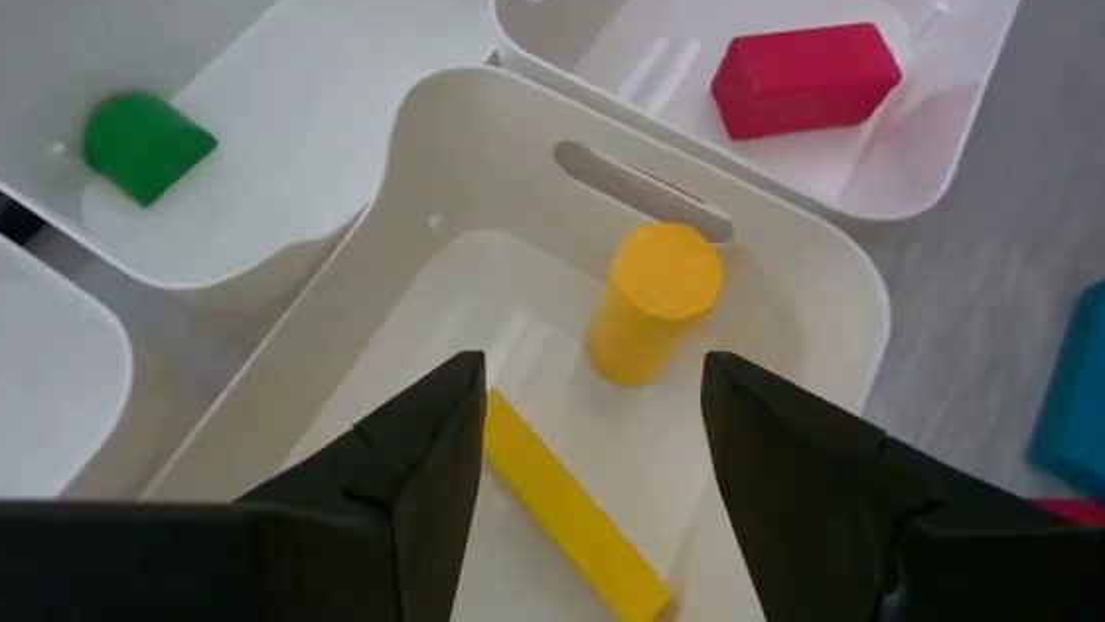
### To move the green block at <147, 145> onto the spot of the yellow cylinder at <656, 299> by the shortest path, which way does it go in the image, right or left?
right

### If this photo were flipped upside down, would the green block at <147, 145> appear below the yellow cylinder at <656, 299>?
yes

### Cropping in from just one edge, from which edge, top or bottom, would the yellow cylinder at <656, 299> survive longer than the green block at <147, 145>?
top

### Looking from the camera, on which side of the long yellow block at <559, 502> would you fail to find the green block at <147, 145>, right or left?
right

